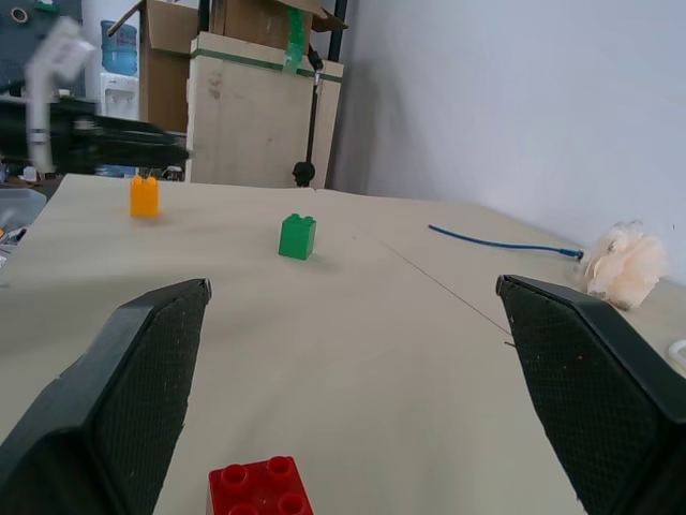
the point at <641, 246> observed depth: 18.8 inches.
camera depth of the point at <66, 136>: 11.7 inches.
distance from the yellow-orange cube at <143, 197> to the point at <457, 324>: 15.1 inches.
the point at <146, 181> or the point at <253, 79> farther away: The point at <253, 79>.
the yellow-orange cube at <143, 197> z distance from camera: 19.9 inches.
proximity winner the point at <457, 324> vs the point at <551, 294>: The point at <551, 294>.
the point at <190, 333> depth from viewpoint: 3.5 inches.
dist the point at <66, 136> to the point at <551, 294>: 13.0 inches.
